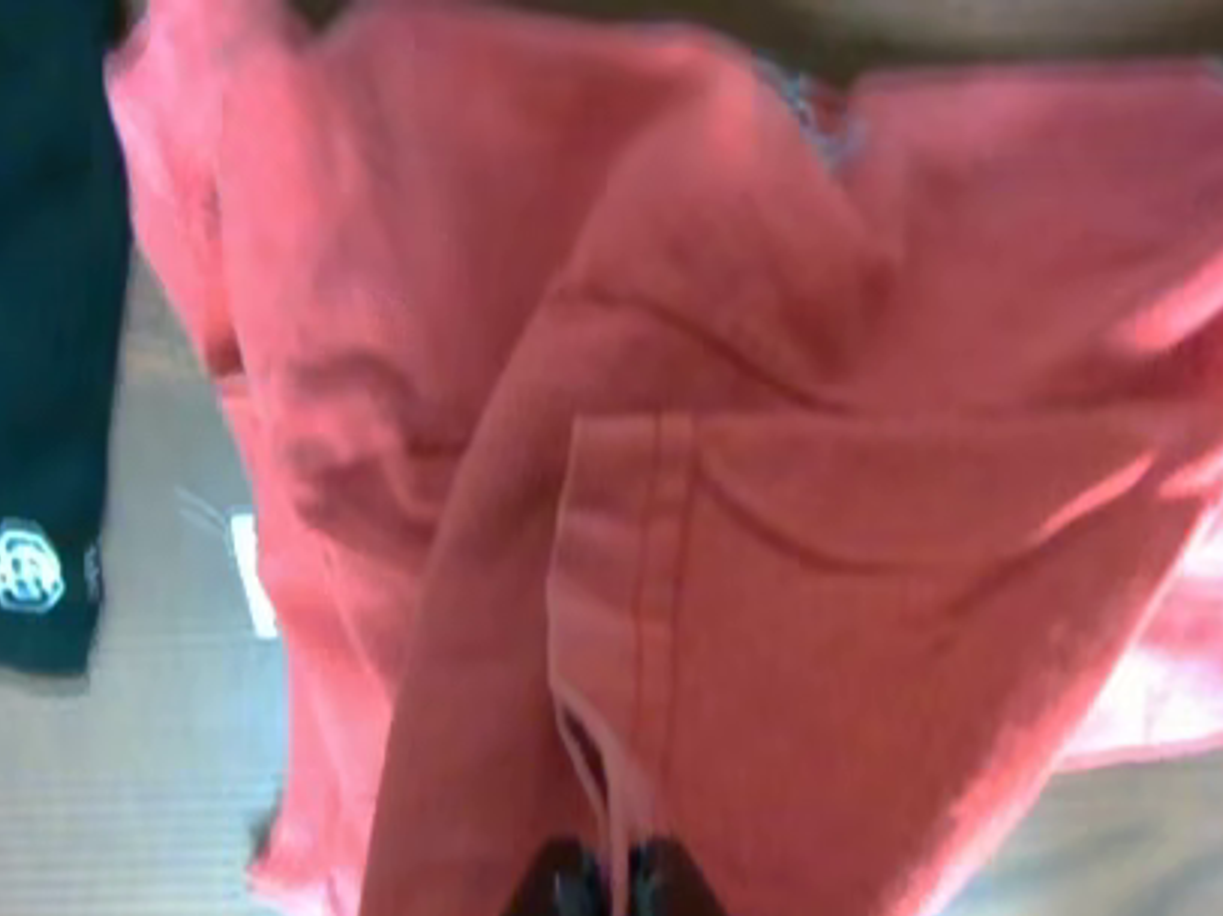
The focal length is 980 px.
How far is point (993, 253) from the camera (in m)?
0.23
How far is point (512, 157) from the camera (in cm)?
21.7
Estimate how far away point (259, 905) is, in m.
0.32
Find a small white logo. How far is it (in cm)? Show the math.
Pixel: (22, 560)
Edges: (14, 522), (33, 613)
Size in the image = sqrt((33 - 14)**2 + (613 - 522)**2) = 93 px
Real size ~ 2.5 cm
Distance from the camera = focal length * real size / size in the image = 980 * 2.5 / 93 = 26.3 cm
